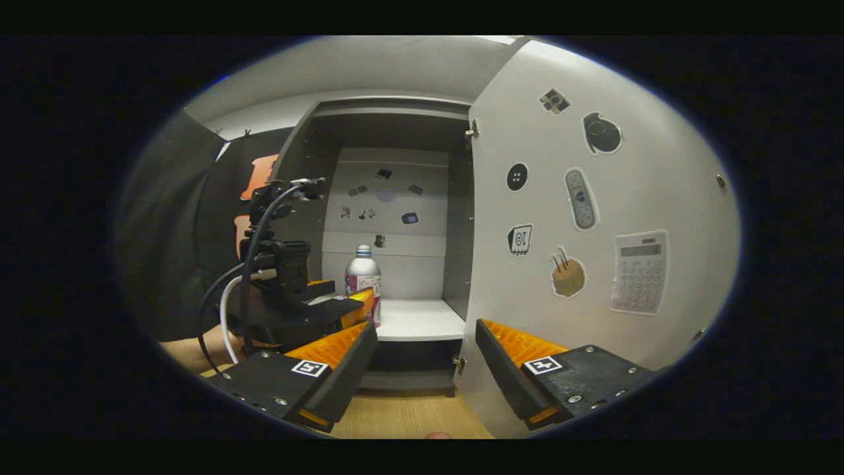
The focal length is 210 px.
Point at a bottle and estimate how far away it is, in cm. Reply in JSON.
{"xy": [361, 271], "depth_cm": 13.6}
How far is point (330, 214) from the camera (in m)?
0.232
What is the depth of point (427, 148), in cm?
23.9
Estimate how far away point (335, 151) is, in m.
0.221
